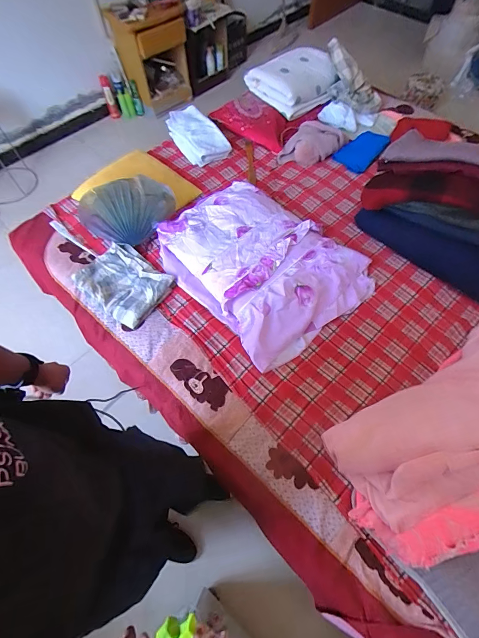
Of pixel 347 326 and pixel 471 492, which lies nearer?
pixel 471 492

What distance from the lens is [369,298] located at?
1.155 metres

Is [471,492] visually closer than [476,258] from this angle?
Yes

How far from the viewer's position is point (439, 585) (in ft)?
2.490

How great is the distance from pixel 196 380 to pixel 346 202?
97.9cm

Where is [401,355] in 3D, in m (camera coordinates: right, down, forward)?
(0.522, 0.119, 1.066)

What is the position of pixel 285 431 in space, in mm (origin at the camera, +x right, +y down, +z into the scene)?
(132, 326, 954)

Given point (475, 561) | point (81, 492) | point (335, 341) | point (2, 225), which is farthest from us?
point (2, 225)

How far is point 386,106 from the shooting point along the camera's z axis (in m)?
1.766

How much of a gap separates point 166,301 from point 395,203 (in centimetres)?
89.0

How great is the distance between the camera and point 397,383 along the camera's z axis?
1.025 metres

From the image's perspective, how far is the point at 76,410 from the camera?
51.9 centimetres

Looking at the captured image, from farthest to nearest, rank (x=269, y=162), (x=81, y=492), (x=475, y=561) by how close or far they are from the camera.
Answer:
(x=269, y=162)
(x=475, y=561)
(x=81, y=492)

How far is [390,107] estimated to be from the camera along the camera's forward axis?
1763 millimetres

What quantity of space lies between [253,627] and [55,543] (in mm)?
1026

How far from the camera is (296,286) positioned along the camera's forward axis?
1090 millimetres

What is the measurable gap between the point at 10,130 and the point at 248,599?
2.694 meters

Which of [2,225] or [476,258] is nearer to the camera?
[476,258]

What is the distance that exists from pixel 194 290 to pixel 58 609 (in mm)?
878

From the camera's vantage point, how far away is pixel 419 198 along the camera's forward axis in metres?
1.148

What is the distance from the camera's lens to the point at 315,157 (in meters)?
1.541

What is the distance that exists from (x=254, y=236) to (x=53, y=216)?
2.793 feet

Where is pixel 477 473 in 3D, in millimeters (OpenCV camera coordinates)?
(592, 386, 823)
